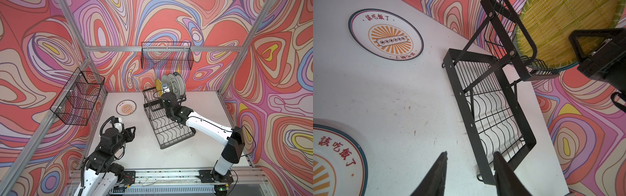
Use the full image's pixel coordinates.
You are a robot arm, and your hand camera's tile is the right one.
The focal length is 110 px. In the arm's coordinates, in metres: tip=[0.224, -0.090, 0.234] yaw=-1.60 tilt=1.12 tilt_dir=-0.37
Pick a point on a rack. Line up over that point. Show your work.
Rack: pixel (466, 110)
Going straight down, the gripper lands at: (413, 165)
Error right in the picture: about 0.102 m
Error up in the picture: about 0.130 m
Picture right, in the arm's axes = (cos(yaw), sin(yaw)) = (cos(-1.60), sin(-1.60)) = (-0.029, -1.000)
Picture up, in the arm's axes = (-sin(yaw), cos(yaw)) = (1.000, -0.029)
Move = error right * picture right + error up * picture up = 0.102 * (-0.029, -1.000) + 0.130 * (1.000, -0.029) = (0.127, -0.106) m
New position = tip + move = (0.224, -0.090) + (0.127, -0.106) = (0.351, -0.196) m
Distance to move = sqrt(0.127^2 + (-0.106)^2) = 0.165 m
Lined up to begin with (within 0.02 m)? 0.165 >= 0.02, so no
